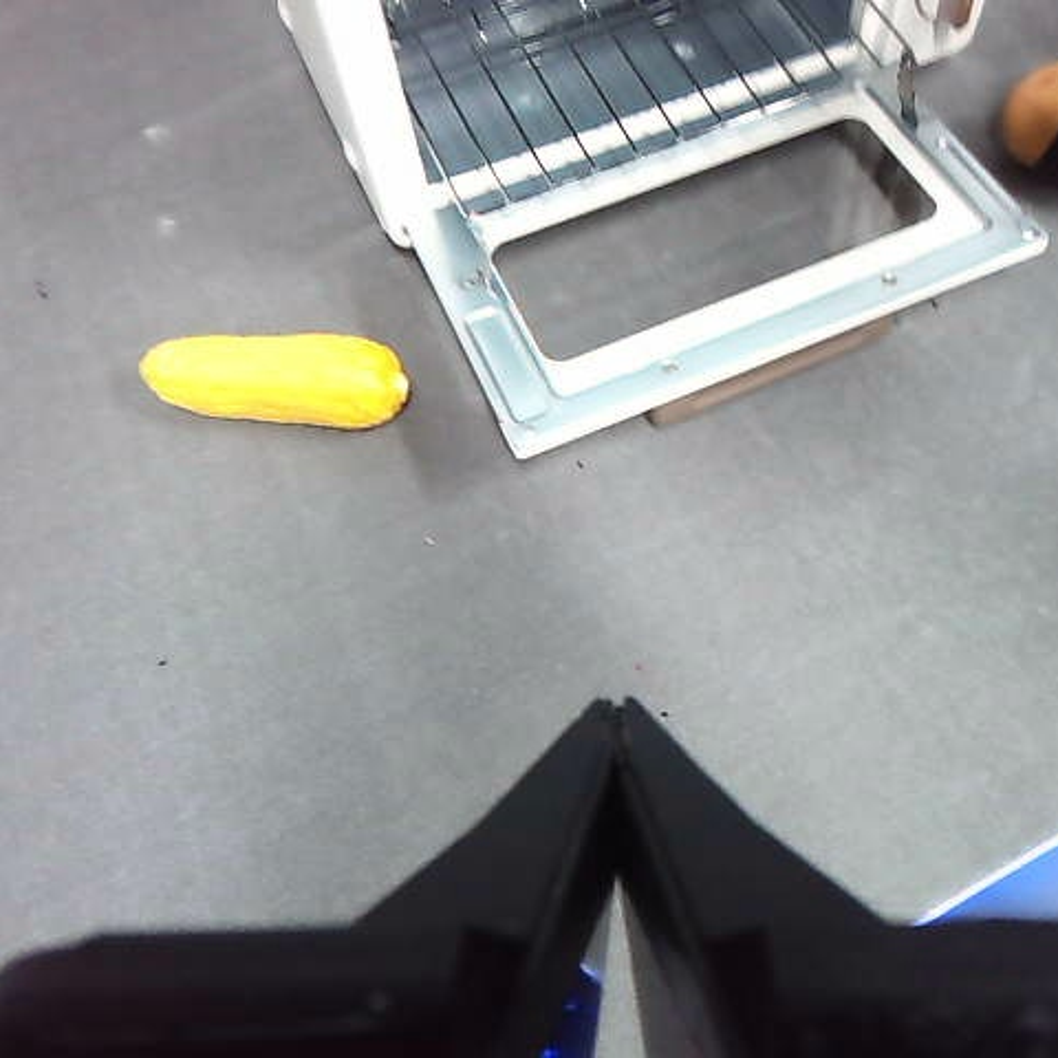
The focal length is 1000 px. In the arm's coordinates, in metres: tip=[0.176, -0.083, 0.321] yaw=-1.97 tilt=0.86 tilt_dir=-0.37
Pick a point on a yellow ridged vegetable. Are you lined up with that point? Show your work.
Yellow ridged vegetable: at (320, 380)
Spot straight below the gripper: (643, 986)
Offset right in the picture ≈ -0.153 m
Offset up in the picture ≈ 0.267 m
Picture right, in the arm's axes = (cos(yaw), sin(yaw)) = (cos(-1.97), sin(-1.97)) = (-0.389, -0.921)
Picture up, in the arm's axes = (-sin(yaw), cos(yaw)) = (0.921, -0.389)
Move = offset right × picture right + offset up × picture up = -0.153 × (-0.389, -0.921) + 0.267 × (0.921, -0.389) = (0.305, 0.037) m
Goal = tip + move = (0.176, -0.083) + (0.305, 0.037) = (0.481, -0.046) m
Distance to move = √(0.305² + 0.037²) = 0.307 m
Lined up (within 0.02 m)? 0.307 ≥ 0.02, so no
